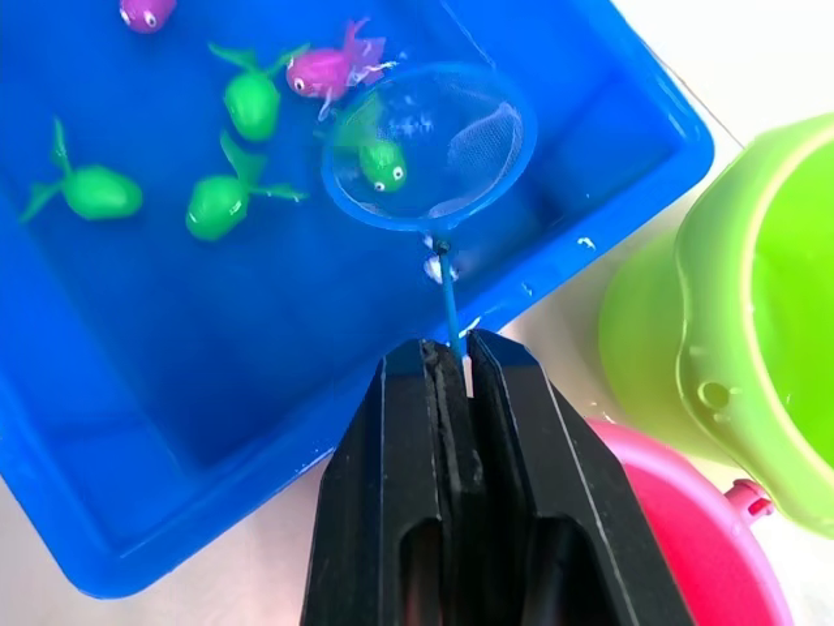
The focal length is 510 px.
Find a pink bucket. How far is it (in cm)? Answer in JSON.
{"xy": [719, 566], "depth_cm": 13.8}
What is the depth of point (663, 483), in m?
0.136
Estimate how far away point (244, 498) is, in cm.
12.0
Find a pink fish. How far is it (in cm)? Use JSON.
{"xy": [322, 72], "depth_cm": 20.1}
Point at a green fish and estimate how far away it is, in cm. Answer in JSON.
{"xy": [218, 205], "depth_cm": 18.4}
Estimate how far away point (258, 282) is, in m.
0.193
